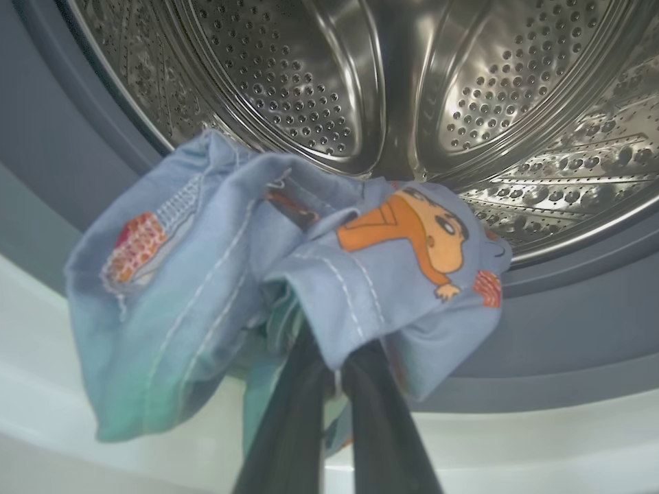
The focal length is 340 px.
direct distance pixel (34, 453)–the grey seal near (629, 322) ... 10.6 inches
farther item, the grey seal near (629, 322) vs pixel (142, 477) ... Pixel (142, 477)
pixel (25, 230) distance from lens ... 4.0 inches
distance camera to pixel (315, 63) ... 15.8 inches
